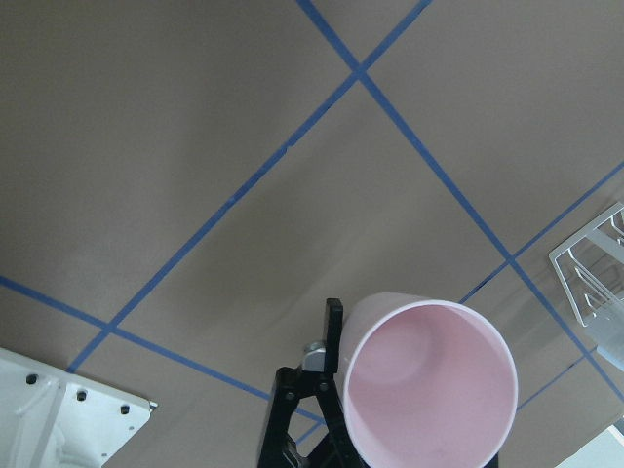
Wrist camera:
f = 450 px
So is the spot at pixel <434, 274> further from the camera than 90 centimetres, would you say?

Nope

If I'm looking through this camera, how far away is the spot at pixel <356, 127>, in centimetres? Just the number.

48.3

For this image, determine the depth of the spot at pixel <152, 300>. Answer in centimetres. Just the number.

51.8

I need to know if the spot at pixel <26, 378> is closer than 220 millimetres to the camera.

Nope

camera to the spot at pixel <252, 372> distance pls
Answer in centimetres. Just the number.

63.0

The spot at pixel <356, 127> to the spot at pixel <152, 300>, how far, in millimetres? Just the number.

300

